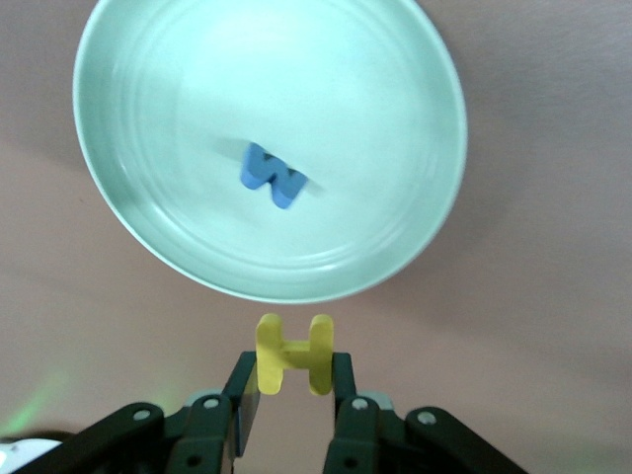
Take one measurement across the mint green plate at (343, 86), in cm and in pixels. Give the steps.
Actual size ≈ 19.8 cm
Edge pixels: (83, 151), (465, 151)
Size in pixels = 465 - 83 = 382 px
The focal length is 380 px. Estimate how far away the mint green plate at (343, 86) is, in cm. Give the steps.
Depth = focal length × actual size / size in pixels = 380 × 19.8 / 382 = 19.7 cm
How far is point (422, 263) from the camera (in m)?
0.267
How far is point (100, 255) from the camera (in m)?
0.286
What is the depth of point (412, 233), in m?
0.226
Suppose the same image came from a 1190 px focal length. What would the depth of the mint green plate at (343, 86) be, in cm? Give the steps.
Depth = focal length × actual size / size in pixels = 1190 × 19.8 / 382 = 61.7 cm
